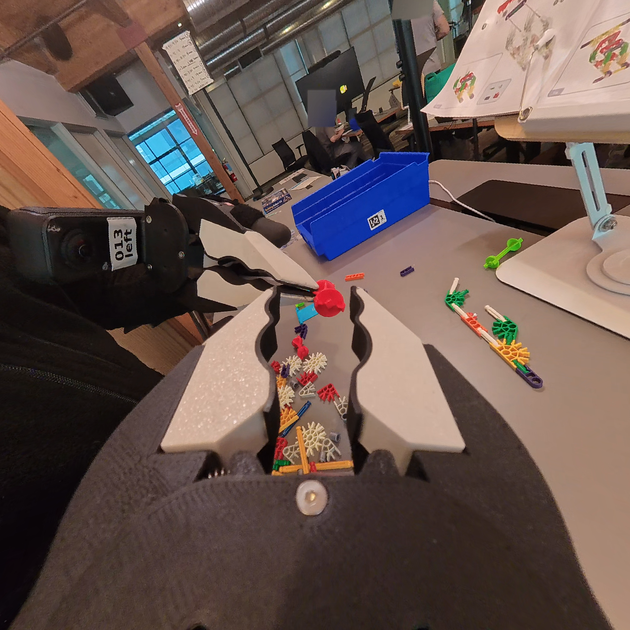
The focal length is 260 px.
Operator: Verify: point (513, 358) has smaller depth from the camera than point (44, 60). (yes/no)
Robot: yes
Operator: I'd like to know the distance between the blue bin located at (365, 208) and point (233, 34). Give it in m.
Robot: 6.80
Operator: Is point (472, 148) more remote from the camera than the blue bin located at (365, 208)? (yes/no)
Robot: yes
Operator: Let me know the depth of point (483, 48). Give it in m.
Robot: 0.35
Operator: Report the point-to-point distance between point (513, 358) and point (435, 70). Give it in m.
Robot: 3.97
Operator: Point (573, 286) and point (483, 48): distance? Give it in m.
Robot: 0.33
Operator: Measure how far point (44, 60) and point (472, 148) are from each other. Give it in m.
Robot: 5.23
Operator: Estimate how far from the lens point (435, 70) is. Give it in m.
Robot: 2.91
